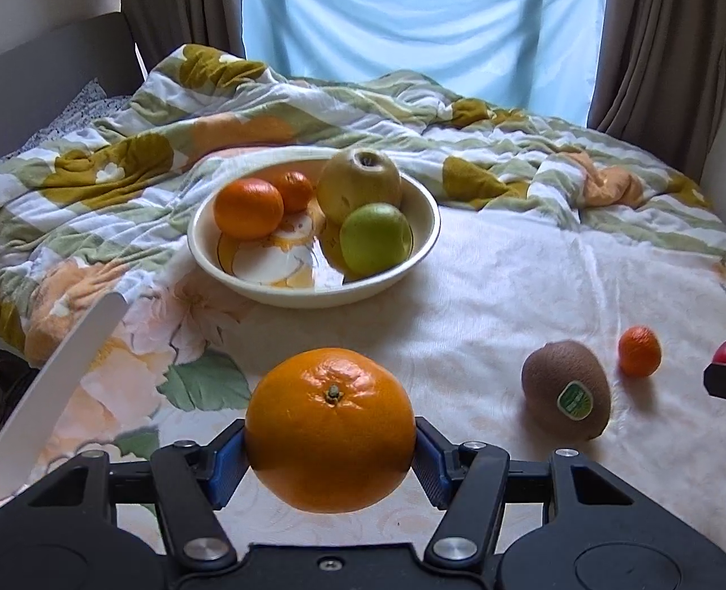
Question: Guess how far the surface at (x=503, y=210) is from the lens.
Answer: 650 millimetres

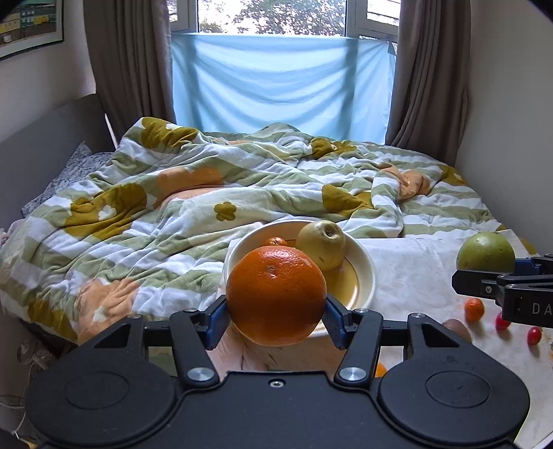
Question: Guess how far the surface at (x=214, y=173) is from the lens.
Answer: 850 millimetres

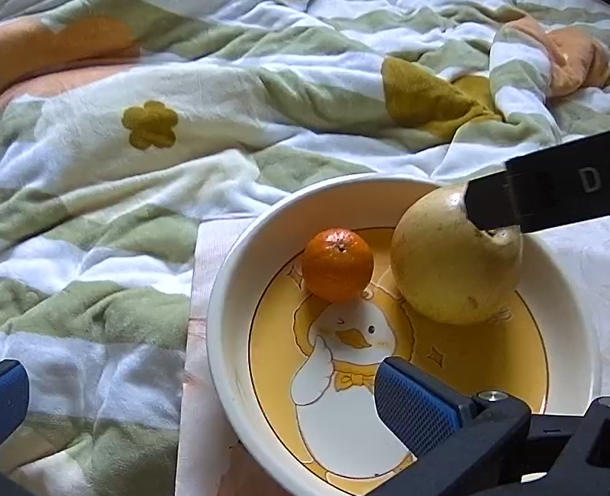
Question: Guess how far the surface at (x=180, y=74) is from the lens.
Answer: 643 millimetres

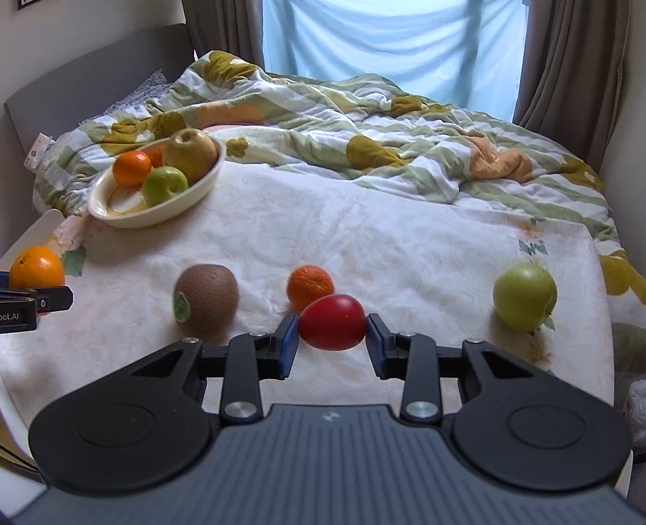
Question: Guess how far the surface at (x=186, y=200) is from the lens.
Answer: 301 millimetres

